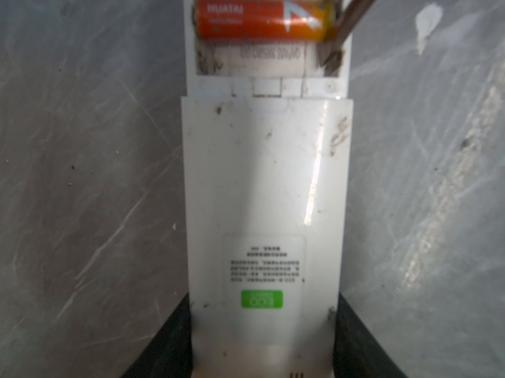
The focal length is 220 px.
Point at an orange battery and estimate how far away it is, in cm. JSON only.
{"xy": [230, 18], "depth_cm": 6.6}
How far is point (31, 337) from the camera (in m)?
0.166
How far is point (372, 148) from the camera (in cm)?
8.2
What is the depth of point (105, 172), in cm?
11.8
